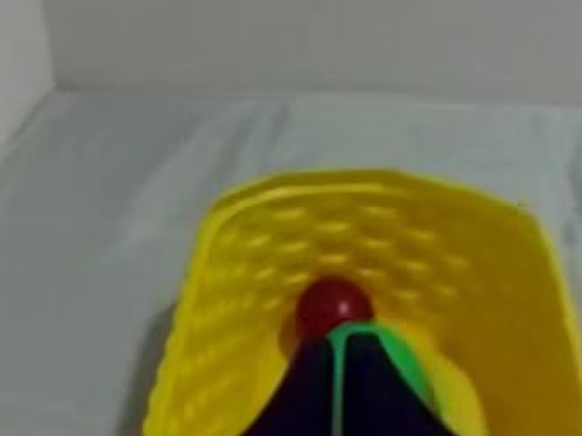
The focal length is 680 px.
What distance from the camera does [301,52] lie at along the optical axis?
0.720 m

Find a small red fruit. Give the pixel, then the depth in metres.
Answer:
(330, 301), 0.411 metres

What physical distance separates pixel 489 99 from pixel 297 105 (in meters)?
0.214

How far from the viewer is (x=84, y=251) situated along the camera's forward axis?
0.535 m

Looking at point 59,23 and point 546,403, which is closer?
point 546,403

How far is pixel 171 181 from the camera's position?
60.6 centimetres

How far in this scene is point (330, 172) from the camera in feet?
1.352

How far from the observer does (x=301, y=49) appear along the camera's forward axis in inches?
28.29

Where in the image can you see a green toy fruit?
[403, 363]

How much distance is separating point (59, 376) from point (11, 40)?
401mm

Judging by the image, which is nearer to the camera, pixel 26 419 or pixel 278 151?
pixel 26 419

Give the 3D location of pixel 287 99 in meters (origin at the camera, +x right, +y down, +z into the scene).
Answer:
(-0.004, -0.129, 0.728)

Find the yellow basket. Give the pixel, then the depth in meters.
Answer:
(233, 275), 0.396 meters

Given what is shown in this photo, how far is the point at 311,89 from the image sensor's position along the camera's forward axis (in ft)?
2.439

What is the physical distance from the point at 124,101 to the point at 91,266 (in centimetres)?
28.0

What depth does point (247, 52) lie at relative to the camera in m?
0.729

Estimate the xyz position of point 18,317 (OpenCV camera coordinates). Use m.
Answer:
(-0.208, 0.075, 0.478)

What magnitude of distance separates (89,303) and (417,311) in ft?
0.788

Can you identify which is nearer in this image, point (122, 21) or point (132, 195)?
point (132, 195)

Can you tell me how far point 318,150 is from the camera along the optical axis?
64.2 centimetres
